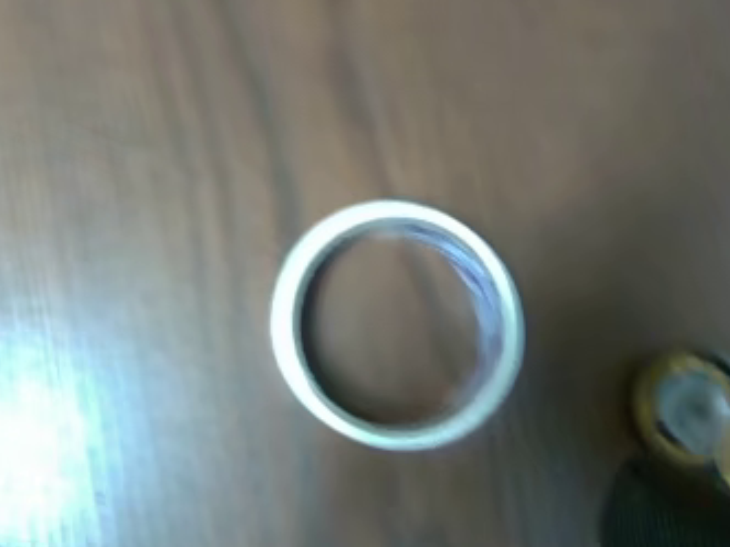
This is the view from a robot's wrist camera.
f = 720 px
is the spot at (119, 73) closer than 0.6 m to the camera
Yes.
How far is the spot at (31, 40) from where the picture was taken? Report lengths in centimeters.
About 28.3 cm.
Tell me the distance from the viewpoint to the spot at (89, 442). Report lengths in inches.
About 10.4 in.
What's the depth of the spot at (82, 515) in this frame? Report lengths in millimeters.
About 261 mm.
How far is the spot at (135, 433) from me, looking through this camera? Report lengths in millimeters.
About 268 mm.
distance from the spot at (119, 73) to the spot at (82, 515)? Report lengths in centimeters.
About 17.8 cm.
